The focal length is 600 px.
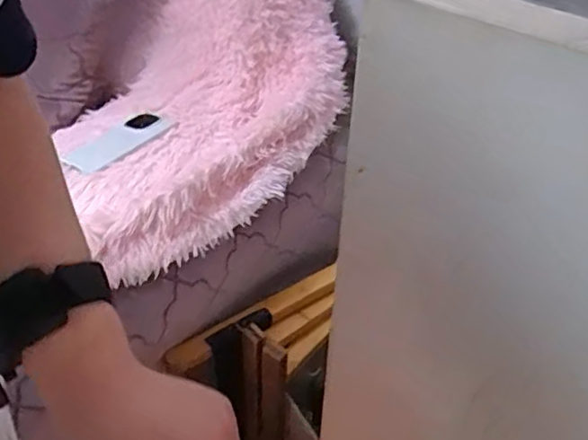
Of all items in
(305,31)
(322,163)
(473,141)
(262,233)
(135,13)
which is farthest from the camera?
(135,13)

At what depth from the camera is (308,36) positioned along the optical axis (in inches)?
40.54

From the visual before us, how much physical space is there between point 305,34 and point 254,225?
0.398 metres

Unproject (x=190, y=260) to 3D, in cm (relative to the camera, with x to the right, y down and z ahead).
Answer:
(-13.1, 5.2, 75.4)

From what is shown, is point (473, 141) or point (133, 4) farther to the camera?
point (133, 4)

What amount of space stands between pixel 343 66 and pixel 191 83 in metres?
0.269

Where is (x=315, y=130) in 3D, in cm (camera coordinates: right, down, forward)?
(3.2, -13.6, 90.9)

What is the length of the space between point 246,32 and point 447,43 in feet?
2.556

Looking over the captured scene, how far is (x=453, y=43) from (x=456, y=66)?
1.5 centimetres

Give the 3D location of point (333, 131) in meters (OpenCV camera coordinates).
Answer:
(0.061, -0.138, 0.931)

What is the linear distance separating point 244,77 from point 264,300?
0.374 metres

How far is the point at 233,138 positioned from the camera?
85.6cm

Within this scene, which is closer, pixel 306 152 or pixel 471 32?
pixel 471 32

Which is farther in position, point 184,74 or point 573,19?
point 184,74

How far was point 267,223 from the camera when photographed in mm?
835

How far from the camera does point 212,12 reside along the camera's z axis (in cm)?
107.1

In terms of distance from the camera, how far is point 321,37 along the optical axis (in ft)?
3.346

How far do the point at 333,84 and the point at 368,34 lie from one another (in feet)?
2.183

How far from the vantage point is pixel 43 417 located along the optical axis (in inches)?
25.40

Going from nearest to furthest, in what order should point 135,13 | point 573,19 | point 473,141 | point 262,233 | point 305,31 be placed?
point 573,19
point 473,141
point 262,233
point 305,31
point 135,13

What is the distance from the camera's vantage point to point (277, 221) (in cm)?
85.6

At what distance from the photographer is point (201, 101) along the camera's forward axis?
100.4cm

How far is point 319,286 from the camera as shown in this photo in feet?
3.001
